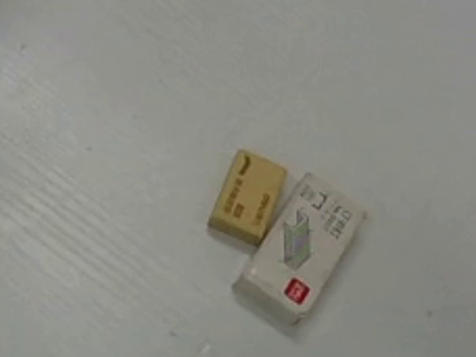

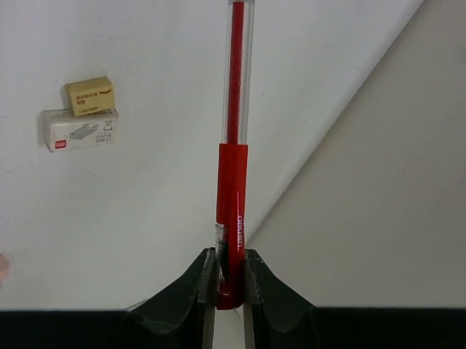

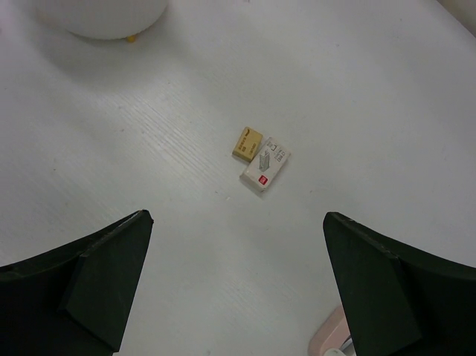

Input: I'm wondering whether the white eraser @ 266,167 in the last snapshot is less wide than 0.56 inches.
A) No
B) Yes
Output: A)
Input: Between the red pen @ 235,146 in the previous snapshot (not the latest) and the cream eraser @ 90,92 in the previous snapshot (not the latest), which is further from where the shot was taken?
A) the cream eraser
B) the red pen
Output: A)
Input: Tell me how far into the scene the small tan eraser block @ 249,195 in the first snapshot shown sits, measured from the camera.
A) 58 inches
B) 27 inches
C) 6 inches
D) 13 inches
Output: D)
